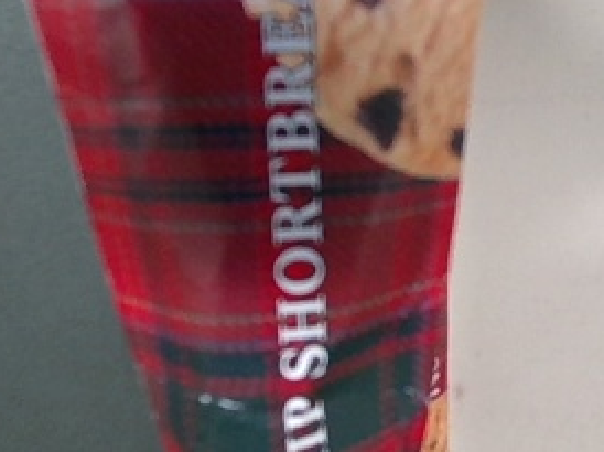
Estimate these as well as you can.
### What's the as-the-crow-flies distance from the red cookie box at (274, 267) to pixel (468, 45)? Give it in mm.
about 30 mm

### How far is the red cookie box at (274, 267) from me, looking through this camera? Give it in mm.
about 84 mm

### Find the depth of pixel (65, 294). Give it in mm.
about 245 mm

